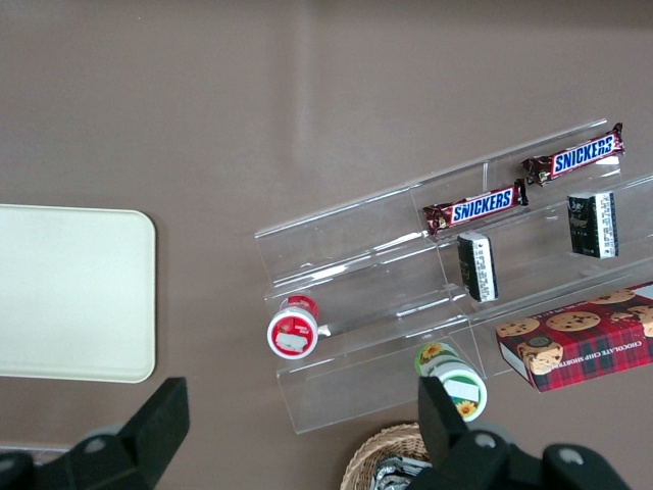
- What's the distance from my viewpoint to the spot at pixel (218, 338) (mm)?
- 604 mm
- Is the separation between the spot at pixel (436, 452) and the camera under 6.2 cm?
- nope
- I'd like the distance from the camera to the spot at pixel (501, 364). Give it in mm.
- 523 mm
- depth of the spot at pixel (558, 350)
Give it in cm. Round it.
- 36 cm
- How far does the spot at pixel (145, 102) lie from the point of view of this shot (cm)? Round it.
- 57 cm
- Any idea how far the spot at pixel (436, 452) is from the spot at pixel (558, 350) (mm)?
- 299 mm
